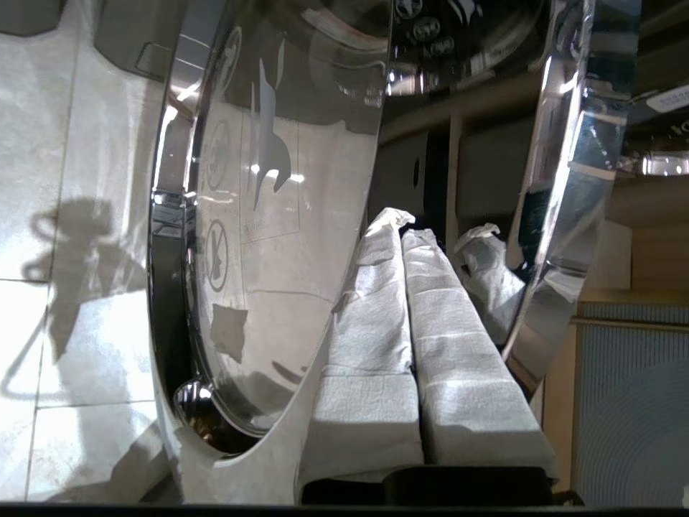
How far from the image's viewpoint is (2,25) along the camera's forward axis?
69.4 cm

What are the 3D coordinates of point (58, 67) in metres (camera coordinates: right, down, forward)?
(-0.491, -0.328, 0.804)

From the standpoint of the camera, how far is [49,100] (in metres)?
0.80

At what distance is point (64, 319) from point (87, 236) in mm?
147

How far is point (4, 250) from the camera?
750 mm

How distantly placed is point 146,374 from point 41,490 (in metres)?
0.23

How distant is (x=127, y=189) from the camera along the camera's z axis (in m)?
0.85

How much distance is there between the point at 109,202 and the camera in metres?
0.84

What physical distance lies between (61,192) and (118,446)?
45.6 centimetres

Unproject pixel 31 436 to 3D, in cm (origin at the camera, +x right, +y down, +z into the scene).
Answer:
(-50.8, 28.9, 75.6)

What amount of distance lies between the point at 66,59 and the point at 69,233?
0.30 meters

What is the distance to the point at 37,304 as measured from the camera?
770mm

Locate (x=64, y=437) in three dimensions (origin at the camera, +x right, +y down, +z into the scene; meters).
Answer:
(-0.471, 0.301, 0.780)

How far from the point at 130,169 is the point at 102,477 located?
54.9cm

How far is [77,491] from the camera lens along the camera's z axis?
0.79 meters

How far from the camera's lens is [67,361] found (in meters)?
0.79

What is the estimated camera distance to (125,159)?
85.3cm

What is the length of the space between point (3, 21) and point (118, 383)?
591 mm
